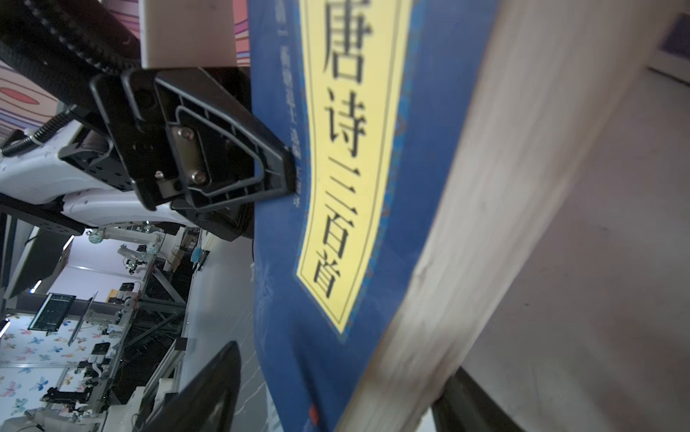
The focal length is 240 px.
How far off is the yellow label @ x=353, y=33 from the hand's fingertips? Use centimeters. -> 9.7 centimeters
